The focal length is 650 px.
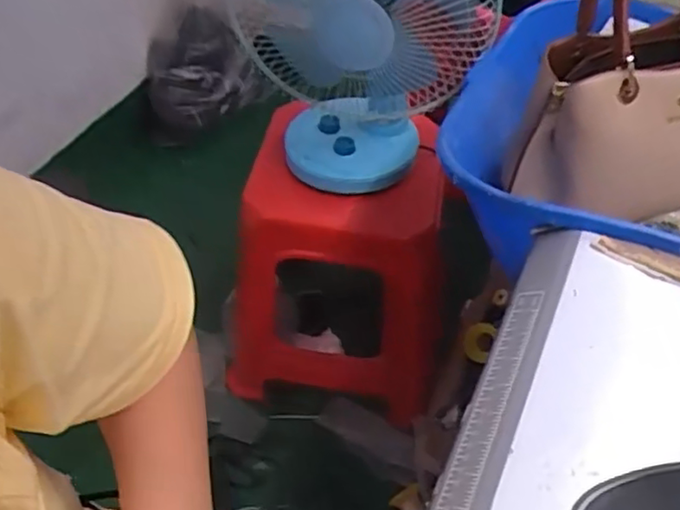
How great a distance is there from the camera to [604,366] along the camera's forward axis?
49.0 centimetres

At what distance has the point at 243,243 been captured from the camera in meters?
1.060

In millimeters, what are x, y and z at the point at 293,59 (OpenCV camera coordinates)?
(-64, -272, 901)

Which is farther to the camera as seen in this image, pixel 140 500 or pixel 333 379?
pixel 333 379

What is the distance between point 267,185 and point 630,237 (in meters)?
0.580

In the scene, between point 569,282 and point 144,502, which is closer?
point 144,502

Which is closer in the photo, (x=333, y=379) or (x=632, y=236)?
(x=632, y=236)

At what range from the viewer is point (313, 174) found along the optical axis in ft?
3.207

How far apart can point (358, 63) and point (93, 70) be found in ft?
2.872

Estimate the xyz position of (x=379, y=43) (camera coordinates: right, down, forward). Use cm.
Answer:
(4.7, -25.1, 77.2)

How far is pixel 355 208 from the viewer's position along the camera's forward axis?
39.09 inches

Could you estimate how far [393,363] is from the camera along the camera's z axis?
117.1 cm

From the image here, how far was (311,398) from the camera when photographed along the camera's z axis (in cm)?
129.3

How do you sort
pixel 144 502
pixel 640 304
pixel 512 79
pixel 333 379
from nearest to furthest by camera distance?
pixel 144 502 < pixel 640 304 < pixel 512 79 < pixel 333 379

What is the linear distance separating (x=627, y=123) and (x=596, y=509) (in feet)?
1.282

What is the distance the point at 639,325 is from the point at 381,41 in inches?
17.34

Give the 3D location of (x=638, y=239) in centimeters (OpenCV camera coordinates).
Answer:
(25.7, -1.4, 56.1)

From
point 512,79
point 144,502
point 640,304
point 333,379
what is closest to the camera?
point 144,502

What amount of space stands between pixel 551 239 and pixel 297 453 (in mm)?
829

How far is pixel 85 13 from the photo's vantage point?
128.3cm

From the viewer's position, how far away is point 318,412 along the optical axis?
4.217 feet

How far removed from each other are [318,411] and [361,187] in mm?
511

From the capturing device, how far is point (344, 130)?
1023 mm
